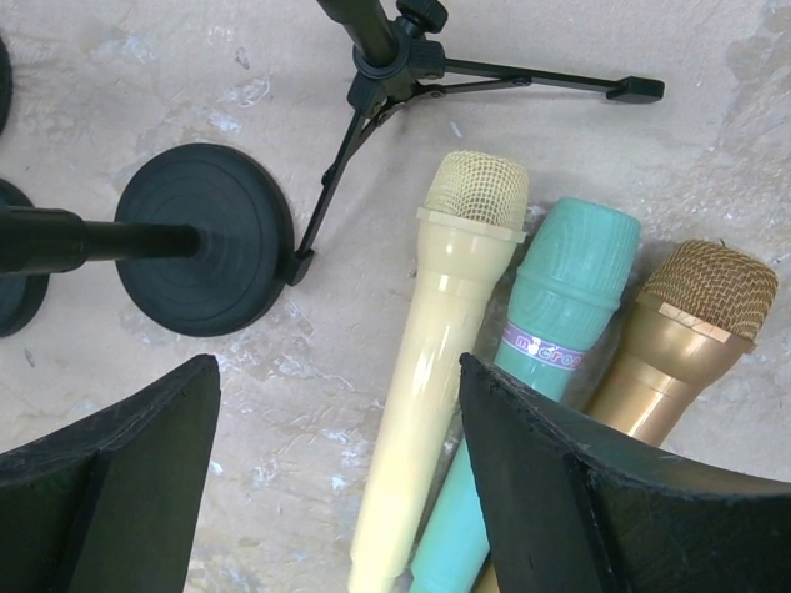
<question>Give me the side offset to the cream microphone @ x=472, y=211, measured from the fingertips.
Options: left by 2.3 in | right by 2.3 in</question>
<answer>right by 2.3 in</answer>
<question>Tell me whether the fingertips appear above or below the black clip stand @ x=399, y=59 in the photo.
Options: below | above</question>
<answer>below</answer>
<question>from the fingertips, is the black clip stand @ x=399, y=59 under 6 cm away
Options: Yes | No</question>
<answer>No</answer>
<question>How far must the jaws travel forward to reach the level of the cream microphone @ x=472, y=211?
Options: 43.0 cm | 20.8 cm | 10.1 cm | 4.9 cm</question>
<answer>10.1 cm</answer>
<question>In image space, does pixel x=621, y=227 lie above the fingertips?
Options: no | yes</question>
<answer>yes</answer>
